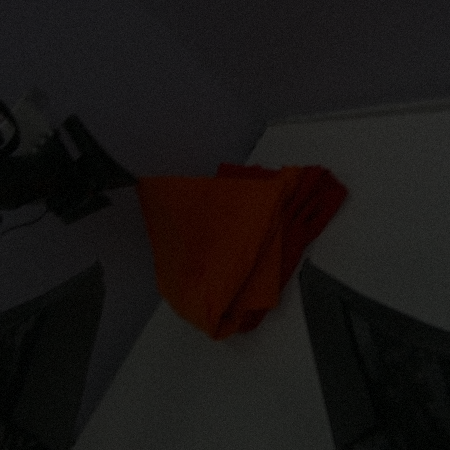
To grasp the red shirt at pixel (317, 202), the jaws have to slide right.
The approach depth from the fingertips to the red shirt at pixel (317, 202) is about 8.5 in.
